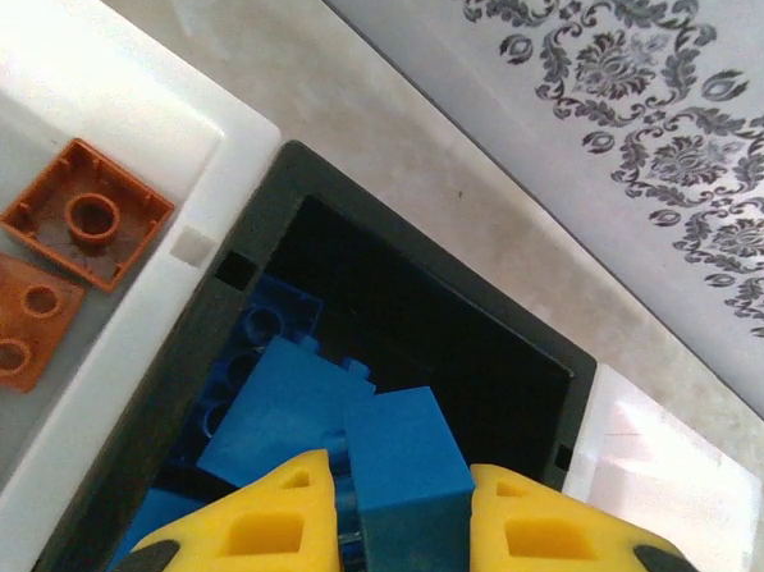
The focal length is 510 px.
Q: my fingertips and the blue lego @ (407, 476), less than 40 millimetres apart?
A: Yes.
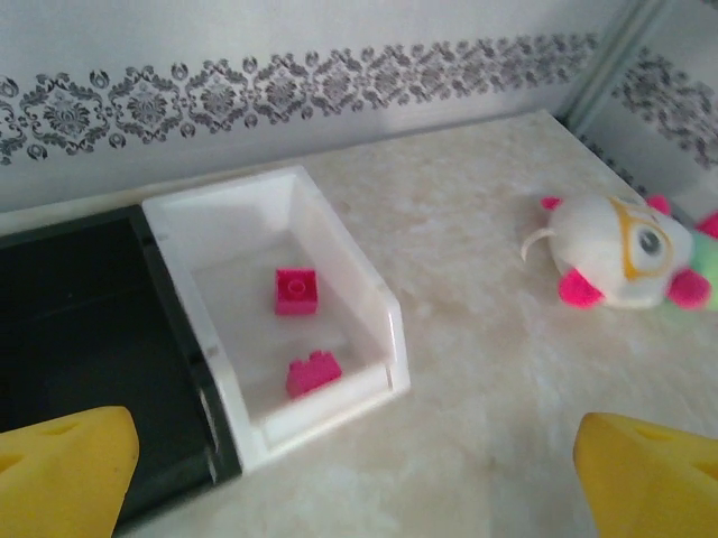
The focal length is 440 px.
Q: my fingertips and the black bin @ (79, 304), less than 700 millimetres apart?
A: Yes.
